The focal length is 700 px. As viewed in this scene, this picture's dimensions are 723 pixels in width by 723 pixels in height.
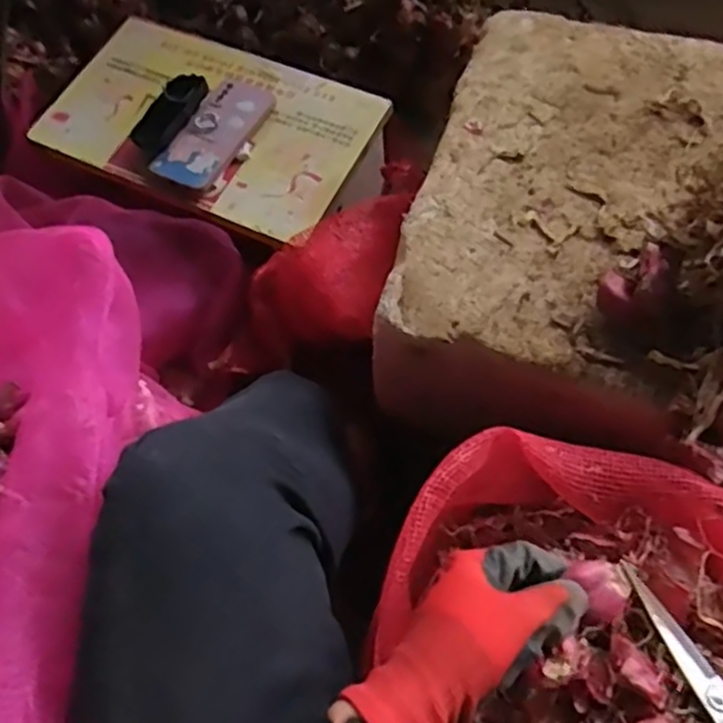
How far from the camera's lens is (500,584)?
38.4cm

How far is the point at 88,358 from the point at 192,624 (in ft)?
0.57

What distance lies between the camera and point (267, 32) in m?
1.03

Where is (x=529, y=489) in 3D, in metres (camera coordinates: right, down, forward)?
(0.132, 0.100, 0.547)

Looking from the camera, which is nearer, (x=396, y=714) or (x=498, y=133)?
(x=396, y=714)

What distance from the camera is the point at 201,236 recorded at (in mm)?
792

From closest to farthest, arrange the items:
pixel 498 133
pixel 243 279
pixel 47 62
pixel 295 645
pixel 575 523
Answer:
pixel 295 645 → pixel 575 523 → pixel 498 133 → pixel 243 279 → pixel 47 62

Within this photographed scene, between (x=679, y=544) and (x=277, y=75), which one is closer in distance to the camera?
(x=679, y=544)

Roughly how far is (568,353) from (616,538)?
0.15 meters

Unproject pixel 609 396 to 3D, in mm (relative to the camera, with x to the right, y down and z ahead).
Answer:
(193, 28, 546)

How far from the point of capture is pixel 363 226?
0.72 metres

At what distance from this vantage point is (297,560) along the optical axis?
389 mm

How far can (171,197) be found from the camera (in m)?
0.81

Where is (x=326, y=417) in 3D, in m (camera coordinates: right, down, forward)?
(-0.032, 0.051, 0.633)

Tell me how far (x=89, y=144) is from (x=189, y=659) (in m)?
0.71

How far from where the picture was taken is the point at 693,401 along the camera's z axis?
0.50 m

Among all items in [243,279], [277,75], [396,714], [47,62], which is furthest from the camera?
[47,62]

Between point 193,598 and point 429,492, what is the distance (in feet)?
0.55

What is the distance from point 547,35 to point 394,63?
34.4 centimetres

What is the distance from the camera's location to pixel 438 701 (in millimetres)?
326

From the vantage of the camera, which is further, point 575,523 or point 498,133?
point 498,133

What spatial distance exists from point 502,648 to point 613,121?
0.50 meters

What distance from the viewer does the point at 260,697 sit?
0.33 metres
